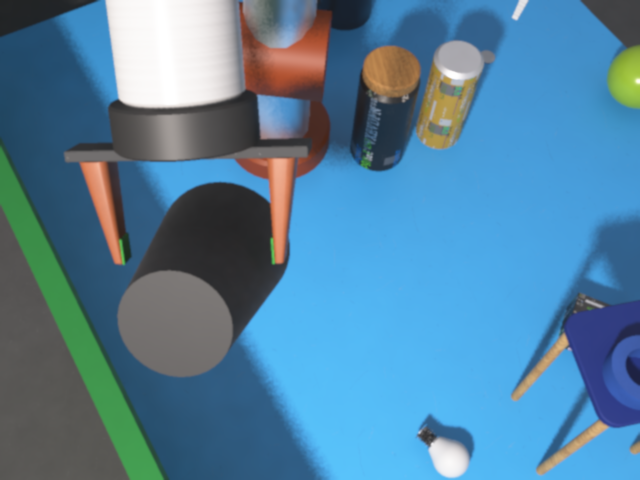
closer to camera: the cup near (x=200, y=279) or the can near (x=448, y=93)? Answer: the cup
How much further from the lens than the spot at pixel (x=156, y=365) is the jar near (x=384, y=107)? Answer: 39.8 cm
Am I right that the spot at pixel (x=121, y=2) is closer to the camera than the bulb near (x=445, y=453), or not? (Y/N) Answer: Y
camera distance: the spot at pixel (x=239, y=96) less than the spot at pixel (x=265, y=162)? (Y/N) Answer: Y
Guess how far the spot at pixel (x=406, y=127) is from the lens. Answer: 84.8 cm
Is the spot at pixel (x=542, y=471) further away from the camera than the spot at pixel (x=422, y=70)? (Y/N) Answer: N
